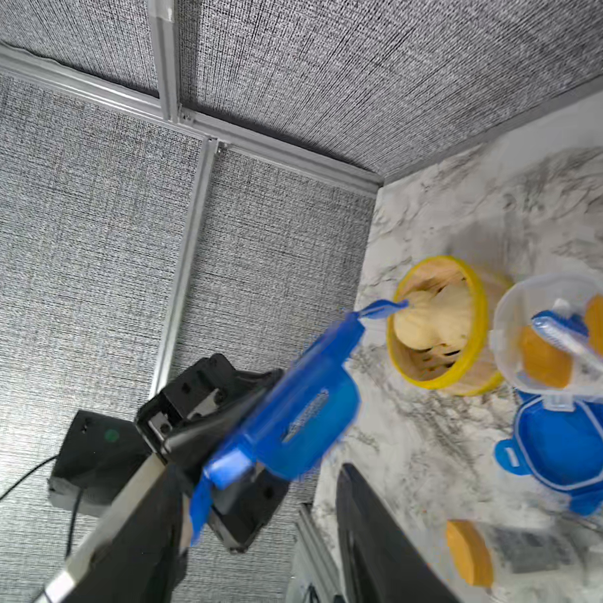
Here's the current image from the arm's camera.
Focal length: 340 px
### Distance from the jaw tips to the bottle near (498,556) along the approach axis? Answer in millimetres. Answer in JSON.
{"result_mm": 93}

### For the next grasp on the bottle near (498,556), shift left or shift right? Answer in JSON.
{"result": "right"}

